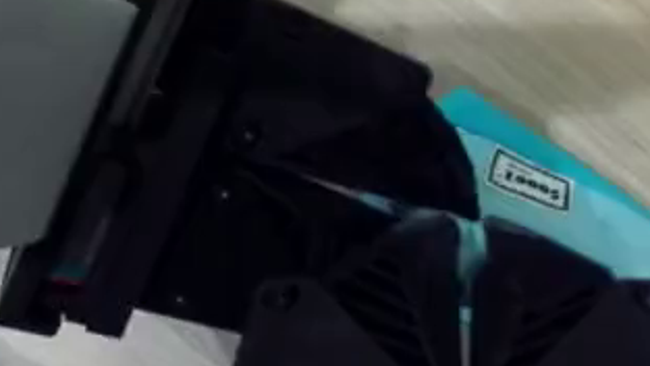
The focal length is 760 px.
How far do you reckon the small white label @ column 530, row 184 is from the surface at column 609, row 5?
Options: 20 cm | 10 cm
10 cm
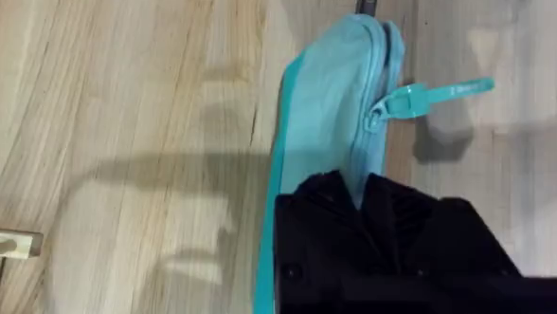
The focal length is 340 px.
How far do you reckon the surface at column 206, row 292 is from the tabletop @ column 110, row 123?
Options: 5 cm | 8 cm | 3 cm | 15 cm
15 cm
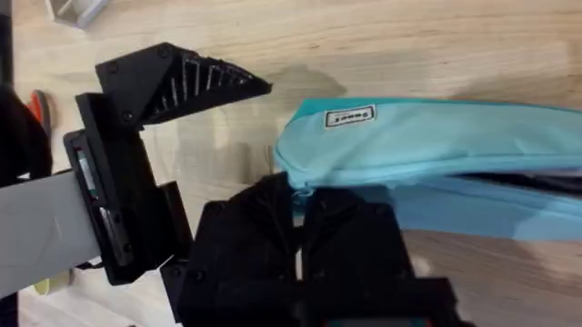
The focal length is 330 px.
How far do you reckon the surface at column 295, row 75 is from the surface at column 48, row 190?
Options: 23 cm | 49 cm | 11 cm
23 cm
